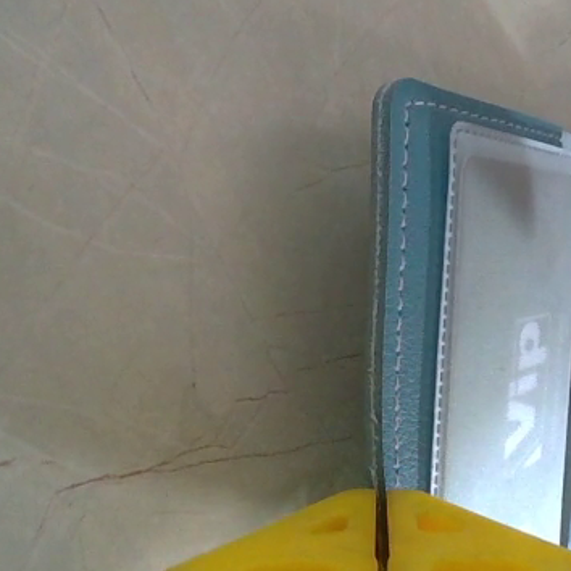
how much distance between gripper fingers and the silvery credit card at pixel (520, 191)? around 6.0 centimetres
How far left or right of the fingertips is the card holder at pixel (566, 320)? right: 3.8 centimetres
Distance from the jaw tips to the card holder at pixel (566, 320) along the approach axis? around 4.4 centimetres
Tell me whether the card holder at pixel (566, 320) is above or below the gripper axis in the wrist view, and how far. up: 1.0 centimetres
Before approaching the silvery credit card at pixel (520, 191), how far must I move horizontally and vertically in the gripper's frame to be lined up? right: 2.5 centimetres and up: 3.8 centimetres
